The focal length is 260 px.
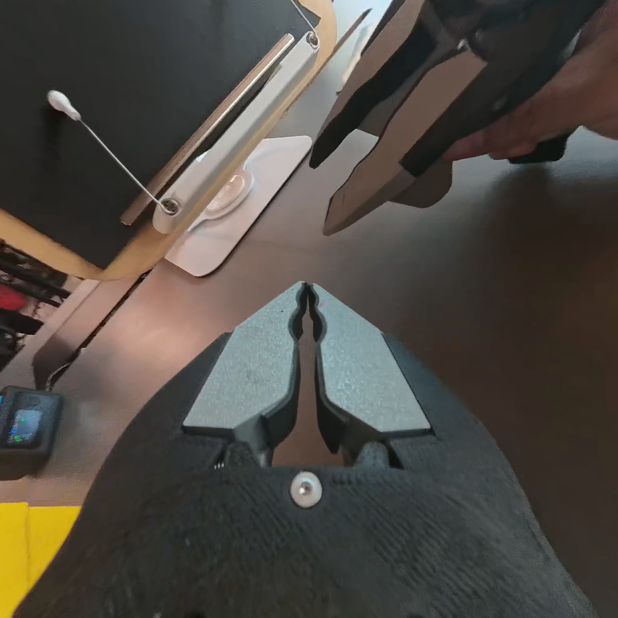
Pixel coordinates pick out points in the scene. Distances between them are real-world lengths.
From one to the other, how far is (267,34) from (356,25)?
365mm

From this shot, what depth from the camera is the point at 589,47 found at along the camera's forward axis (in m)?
0.104

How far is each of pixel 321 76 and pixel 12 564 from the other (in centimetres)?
59.8

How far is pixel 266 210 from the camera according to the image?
0.300 meters

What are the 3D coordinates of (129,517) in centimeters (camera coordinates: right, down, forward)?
(-3.2, 3.7, 4.7)

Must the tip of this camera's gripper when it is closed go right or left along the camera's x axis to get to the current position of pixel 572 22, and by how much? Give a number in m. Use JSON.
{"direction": "right", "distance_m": 0.080}

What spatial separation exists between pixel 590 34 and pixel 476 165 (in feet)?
0.314

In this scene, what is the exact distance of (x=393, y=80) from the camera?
14.4 cm

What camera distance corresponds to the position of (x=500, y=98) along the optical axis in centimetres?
9.3

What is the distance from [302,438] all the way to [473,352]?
0.111 meters

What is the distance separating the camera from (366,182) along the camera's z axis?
0.135 meters

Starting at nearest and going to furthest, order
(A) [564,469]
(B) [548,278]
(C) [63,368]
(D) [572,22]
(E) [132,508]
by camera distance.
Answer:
1. (E) [132,508]
2. (D) [572,22]
3. (A) [564,469]
4. (B) [548,278]
5. (C) [63,368]

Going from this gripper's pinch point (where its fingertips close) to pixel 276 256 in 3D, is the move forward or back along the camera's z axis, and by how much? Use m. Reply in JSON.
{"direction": "forward", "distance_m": 0.101}

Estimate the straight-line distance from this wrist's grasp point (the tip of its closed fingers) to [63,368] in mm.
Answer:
376

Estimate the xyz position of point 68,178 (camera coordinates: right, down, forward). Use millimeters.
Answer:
(-159, -86, 172)

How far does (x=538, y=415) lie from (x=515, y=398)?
10 mm

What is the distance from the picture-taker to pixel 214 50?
8.06 inches

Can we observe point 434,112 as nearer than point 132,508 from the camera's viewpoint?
No

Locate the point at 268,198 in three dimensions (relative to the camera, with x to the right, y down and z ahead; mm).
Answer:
(-48, -129, 303)

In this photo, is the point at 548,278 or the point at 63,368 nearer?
the point at 548,278

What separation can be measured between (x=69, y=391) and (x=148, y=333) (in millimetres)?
122

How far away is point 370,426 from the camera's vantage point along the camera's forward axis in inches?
2.56

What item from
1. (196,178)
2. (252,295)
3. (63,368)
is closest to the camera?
(196,178)

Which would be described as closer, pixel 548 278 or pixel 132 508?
pixel 132 508

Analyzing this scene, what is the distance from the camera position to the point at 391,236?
0.203m

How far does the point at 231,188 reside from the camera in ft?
1.109

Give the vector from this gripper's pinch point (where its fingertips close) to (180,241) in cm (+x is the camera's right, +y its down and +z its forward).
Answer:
(-17.3, -7.6, 19.7)
